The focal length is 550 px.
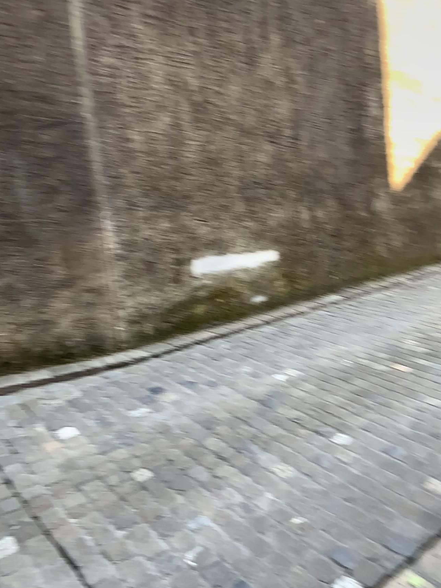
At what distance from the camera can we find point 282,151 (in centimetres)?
453

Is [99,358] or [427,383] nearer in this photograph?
[427,383]

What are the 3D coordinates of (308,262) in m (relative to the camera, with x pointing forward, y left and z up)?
(4.91, -0.78, 0.28)

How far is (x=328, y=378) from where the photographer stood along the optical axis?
3302mm

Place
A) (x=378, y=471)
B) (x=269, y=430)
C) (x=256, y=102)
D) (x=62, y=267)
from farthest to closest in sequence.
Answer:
(x=256, y=102) → (x=62, y=267) → (x=269, y=430) → (x=378, y=471)

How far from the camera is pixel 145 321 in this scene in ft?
12.3

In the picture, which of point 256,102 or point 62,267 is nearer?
point 62,267

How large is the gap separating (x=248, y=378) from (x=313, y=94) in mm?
2728

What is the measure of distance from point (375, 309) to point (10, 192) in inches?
122

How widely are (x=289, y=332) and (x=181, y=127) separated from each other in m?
1.68

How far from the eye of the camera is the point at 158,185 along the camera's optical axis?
3.70 metres

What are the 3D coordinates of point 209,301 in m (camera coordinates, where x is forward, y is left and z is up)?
(4.13, 0.08, -0.05)

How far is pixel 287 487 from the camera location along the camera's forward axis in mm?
2250

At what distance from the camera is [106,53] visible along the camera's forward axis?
3344 millimetres

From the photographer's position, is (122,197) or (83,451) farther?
(122,197)

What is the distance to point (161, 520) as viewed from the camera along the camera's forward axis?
6.69 feet

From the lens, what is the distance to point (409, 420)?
2.80 meters

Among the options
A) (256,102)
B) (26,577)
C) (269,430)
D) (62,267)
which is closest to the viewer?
(26,577)

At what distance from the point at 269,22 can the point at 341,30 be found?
105 cm

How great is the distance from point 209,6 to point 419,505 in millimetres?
3405

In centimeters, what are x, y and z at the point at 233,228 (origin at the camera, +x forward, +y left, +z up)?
(423, -10, 50)

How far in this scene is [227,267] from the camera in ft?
13.8

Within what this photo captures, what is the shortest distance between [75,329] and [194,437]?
122cm
